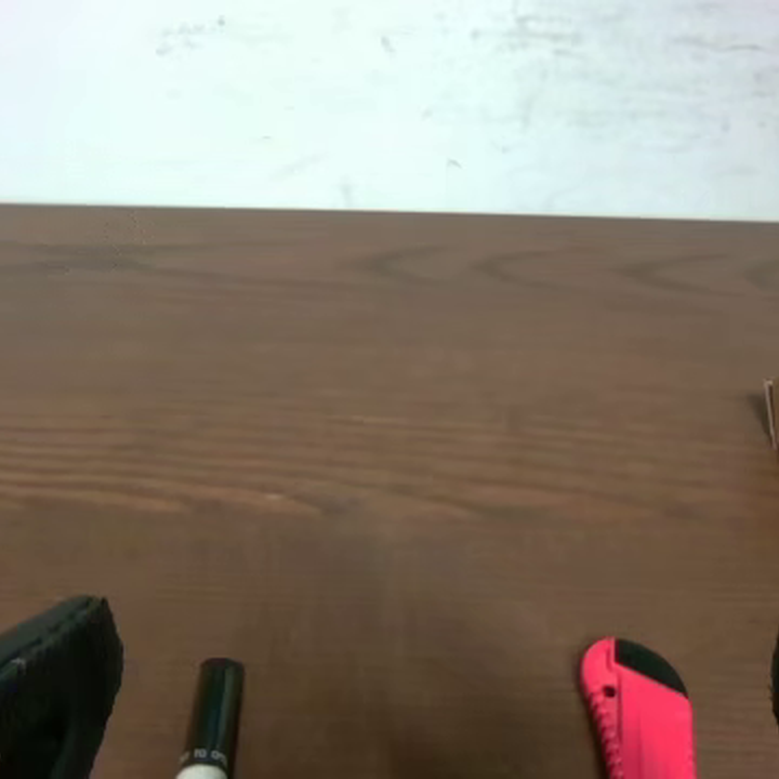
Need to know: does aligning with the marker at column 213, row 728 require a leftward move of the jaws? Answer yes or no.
Yes.
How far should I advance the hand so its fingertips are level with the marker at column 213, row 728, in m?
0.086 m.
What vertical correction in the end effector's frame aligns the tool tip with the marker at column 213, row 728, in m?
0.128 m down.
